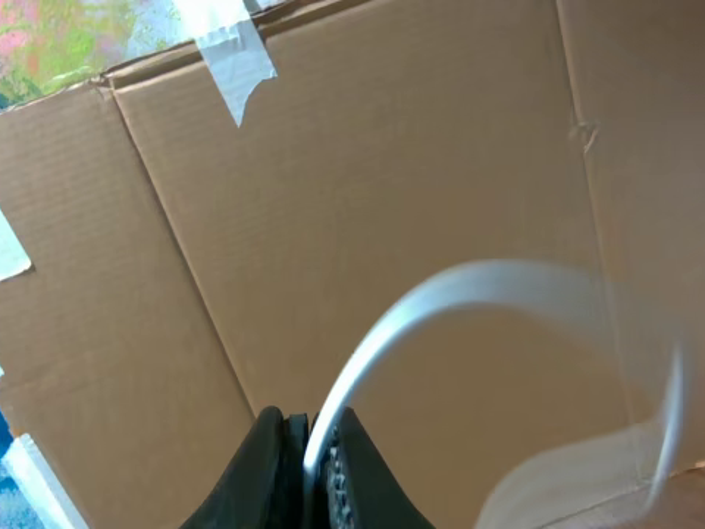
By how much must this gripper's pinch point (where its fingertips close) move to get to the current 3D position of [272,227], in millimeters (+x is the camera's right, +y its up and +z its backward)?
(-62, 67, -326)

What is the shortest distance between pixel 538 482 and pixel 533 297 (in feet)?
0.725

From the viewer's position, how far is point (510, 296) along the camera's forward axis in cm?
48.6

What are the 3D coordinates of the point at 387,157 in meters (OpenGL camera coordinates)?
(0.030, 0.094, -0.428)

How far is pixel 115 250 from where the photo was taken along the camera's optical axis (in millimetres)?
398

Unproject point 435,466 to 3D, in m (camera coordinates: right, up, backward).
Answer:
(0.088, -0.216, -0.519)

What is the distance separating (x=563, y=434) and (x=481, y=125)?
346mm

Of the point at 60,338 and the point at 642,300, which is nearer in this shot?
the point at 60,338

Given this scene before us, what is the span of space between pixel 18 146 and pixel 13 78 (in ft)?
0.173

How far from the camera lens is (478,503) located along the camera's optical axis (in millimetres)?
543

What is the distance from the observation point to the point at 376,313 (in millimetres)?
461

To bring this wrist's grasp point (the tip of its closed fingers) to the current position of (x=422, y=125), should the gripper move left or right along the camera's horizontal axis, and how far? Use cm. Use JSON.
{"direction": "right", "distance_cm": 7.0}

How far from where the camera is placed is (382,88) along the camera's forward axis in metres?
0.413

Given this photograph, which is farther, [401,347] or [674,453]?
[674,453]

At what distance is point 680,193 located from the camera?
1.632 feet

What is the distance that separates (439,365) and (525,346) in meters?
0.091

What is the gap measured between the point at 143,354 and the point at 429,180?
0.308m

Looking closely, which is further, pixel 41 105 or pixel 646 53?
pixel 646 53

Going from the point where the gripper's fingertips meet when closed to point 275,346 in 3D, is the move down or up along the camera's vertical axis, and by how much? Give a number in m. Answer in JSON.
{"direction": "down", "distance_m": 0.043}

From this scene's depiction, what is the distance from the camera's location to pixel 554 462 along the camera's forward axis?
54.8 centimetres

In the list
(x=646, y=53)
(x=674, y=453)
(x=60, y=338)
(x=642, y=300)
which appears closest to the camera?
(x=60, y=338)

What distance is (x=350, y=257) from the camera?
0.442m

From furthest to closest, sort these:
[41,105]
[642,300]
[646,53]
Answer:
[642,300] → [646,53] → [41,105]

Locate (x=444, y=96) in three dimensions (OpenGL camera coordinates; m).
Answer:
(0.079, 0.147, -0.426)

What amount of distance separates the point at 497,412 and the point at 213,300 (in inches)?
12.49

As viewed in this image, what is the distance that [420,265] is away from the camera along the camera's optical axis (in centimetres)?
45.8

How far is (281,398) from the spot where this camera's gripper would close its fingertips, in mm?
387
